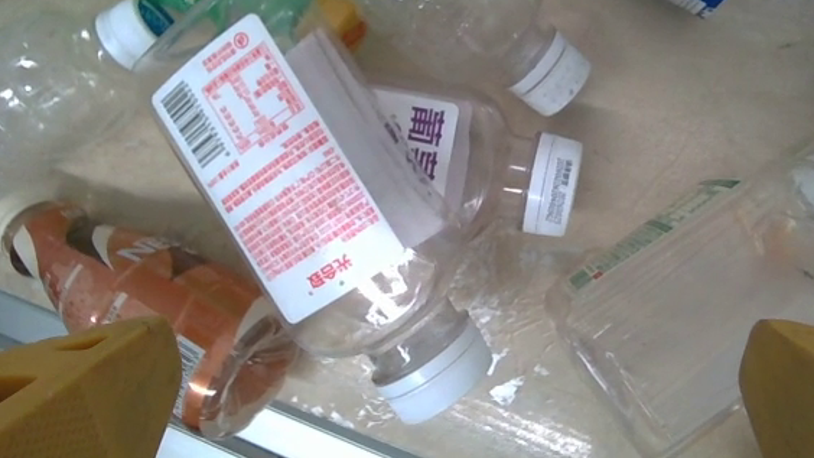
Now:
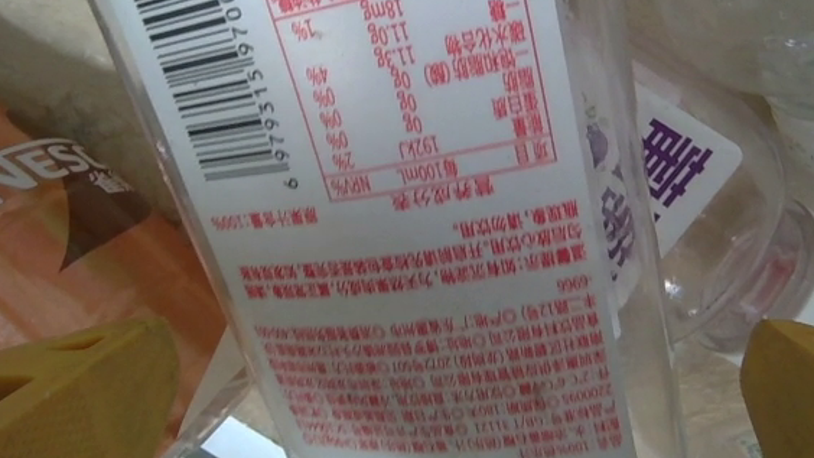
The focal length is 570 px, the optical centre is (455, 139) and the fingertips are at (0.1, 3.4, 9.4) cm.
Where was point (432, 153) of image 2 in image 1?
[265, 121]
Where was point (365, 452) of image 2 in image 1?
[289, 270]
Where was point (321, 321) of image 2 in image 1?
[252, 208]
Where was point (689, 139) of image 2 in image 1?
[431, 109]
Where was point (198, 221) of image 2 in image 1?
[198, 186]
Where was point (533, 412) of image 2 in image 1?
[338, 215]
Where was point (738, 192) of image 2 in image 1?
[473, 128]
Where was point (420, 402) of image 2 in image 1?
[296, 229]
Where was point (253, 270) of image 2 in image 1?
[225, 199]
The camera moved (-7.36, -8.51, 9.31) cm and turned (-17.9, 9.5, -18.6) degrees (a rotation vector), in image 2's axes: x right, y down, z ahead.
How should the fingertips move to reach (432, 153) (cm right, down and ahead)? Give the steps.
In image 1: (265, 121)
Lens distortion: small
Corrected for the turn = (265, 121) rotated by (17.9, -9.5, 18.6) degrees = (183, -160)
Parallax in y = -160 − 153 = -313 px
Pixels from centre = -160 − 139 = -299 px
Depth = (focal length × move down − pixels from centre × move ahead) / parallax = (570 × (-8.51) − (-299) × 9.31) / (-313) = (-4850.7 − (-2783.69)) / (-313) = -2067.01 / (-313) = 6.6 cm
Right of the camera = (x − centre x) × depth / focal length = (432 − 455) × 6.6 / 570 = -0.3 cm
Down from the camera = (y − centre y) × depth / focal length = (153 − 139) × 6.6 / 570 = 0.2 cm
Offset = (right, down, depth) − fingertips = (-0.3, 0.2, 6.6) − (0.1, 3.4, 9.4) = (-0.4, -3.2, -2.8) cm
If I closed now, would that point be between the fingertips? no
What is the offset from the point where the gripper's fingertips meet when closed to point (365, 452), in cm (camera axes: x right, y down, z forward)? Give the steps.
In image 1: (289, 270)
Lens distortion: small
Corrected for the turn = (289, 270) rotated by (17.9, -9.5, 18.6) degrees = (176, 16)
Parallax in y = 16 − 452 = -436 px
Pixels from centre = 16 − 139 = -123 px
Depth = (focal length × move down − pixels from centre × move ahead) / parallax = (570 × (-8.51) − (-123) × 9.31) / (-436) = (-4850.7 − (-1145.13)) / (-436) = -3705.57 / (-436) = 8.5 cm
Right of the camera = (x − centre x) × depth / focal length = (365 − 455) × 8.5 / 570 = -1.3 cm
Down from the camera = (y − centre y) × depth / focal length = (452 − 139) × 8.5 / 570 = 4.7 cm
Offset = (right, down, depth) − fingertips = (-1.3, 4.7, 8.5) − (0.1, 3.4, 9.4) = (-1.4, 1.3, -0.9) cm
If I closed now, would that point be between the fingertips? yes
